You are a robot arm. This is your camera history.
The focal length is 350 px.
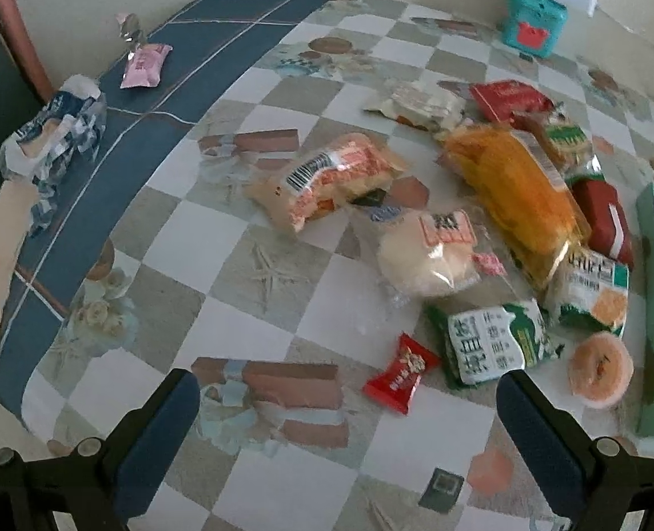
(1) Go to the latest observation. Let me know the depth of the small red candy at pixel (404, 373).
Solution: Close to 18.0 centimeters.
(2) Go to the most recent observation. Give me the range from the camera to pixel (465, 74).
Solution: I'd say 32.1 centimeters.
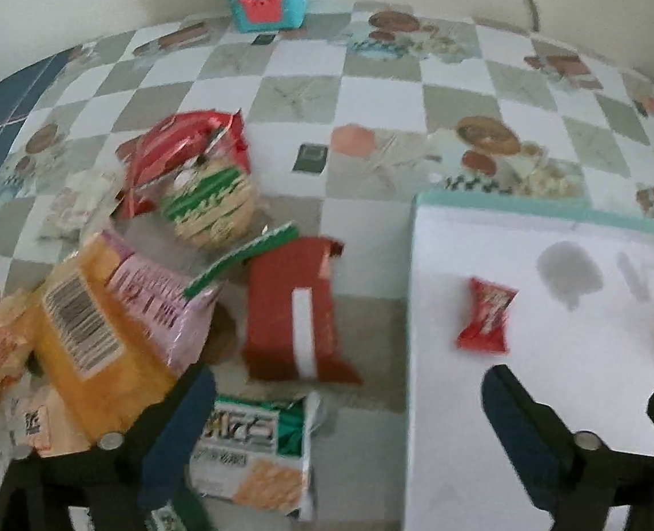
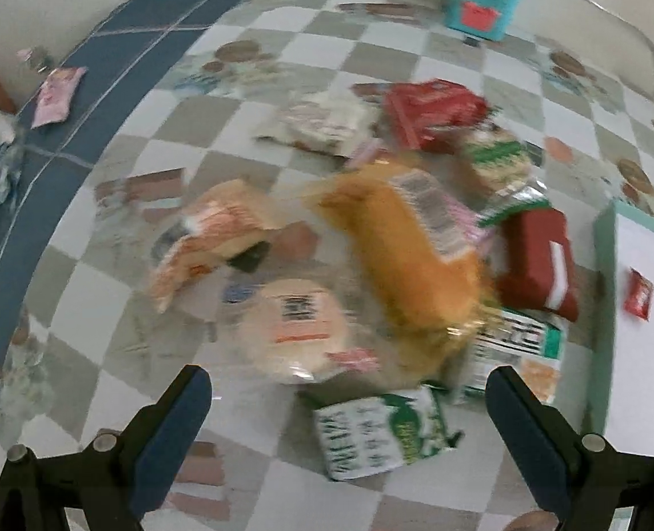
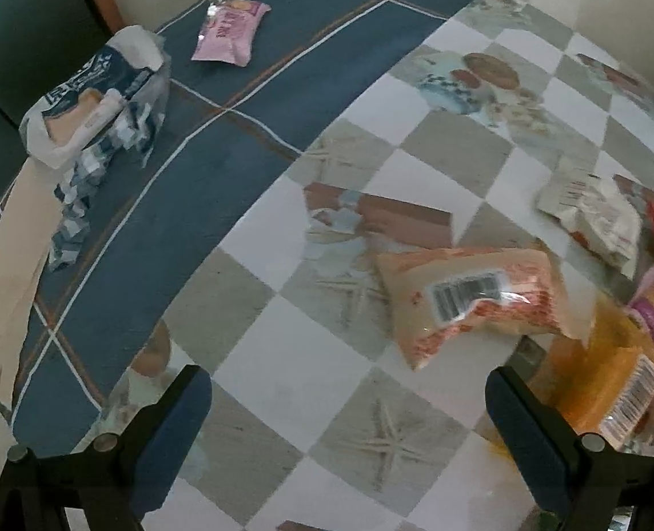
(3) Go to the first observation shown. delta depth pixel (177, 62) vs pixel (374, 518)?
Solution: I'd say 21.3 centimeters.
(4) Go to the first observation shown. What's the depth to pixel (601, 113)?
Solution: 29.5 centimeters or so.
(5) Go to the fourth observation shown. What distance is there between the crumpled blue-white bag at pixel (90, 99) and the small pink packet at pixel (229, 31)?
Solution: Approximately 13.3 centimeters.
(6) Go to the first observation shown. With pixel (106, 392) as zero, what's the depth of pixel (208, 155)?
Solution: By about 8.6 centimeters.
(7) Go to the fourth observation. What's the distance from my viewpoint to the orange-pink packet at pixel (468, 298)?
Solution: Somewhere near 14.6 centimeters.
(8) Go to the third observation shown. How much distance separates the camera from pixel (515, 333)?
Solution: It's about 17.1 centimeters away.
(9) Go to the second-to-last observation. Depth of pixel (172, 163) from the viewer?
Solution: The depth is 25.6 centimeters.
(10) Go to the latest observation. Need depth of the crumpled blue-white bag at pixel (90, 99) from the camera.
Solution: The crumpled blue-white bag at pixel (90, 99) sits about 22.6 centimeters away.
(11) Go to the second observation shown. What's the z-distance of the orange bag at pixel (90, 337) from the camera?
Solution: Estimated at 11.8 centimeters.
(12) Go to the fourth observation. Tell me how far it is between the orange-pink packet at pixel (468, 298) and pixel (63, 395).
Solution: roughly 26.0 centimeters
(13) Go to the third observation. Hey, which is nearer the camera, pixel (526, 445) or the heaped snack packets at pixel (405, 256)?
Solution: Pixel (526, 445) is in front.
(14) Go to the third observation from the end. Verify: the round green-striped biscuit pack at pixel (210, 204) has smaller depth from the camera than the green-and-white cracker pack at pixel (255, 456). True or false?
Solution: false
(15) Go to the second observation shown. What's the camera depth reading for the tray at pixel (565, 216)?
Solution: 18.0 centimeters, roughly.
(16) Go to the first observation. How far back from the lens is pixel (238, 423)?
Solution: About 18.7 centimeters from the camera.
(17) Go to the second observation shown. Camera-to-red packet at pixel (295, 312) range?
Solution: Close to 16.0 centimeters.
